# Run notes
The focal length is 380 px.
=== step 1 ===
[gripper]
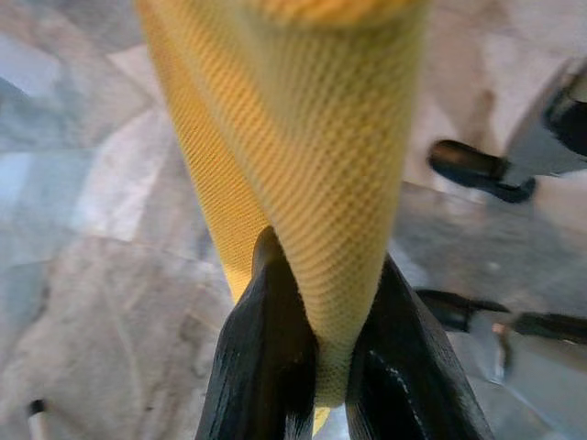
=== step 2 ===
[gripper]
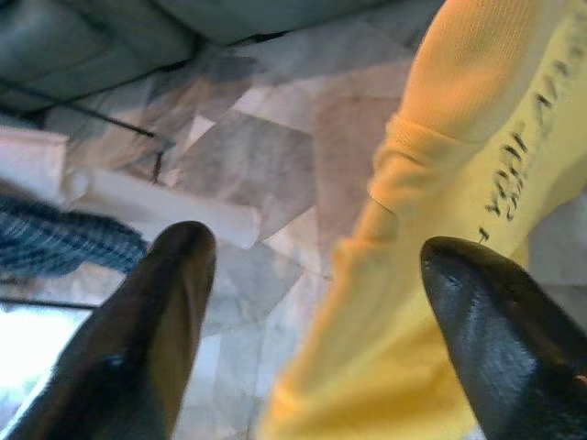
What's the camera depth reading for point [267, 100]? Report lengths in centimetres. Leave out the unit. 105.6
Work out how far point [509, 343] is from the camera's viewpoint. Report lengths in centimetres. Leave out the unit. 6.2
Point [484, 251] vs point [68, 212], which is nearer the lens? point [484, 251]
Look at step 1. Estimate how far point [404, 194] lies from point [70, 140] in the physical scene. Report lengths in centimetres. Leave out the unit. 70.3
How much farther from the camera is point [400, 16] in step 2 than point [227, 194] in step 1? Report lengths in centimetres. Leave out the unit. 78.9
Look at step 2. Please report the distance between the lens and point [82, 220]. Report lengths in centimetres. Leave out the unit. 51.6
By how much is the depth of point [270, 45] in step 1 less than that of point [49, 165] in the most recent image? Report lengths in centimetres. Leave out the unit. 39.8
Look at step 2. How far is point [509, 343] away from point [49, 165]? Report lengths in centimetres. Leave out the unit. 53.8
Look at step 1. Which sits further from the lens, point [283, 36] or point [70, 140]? point [70, 140]
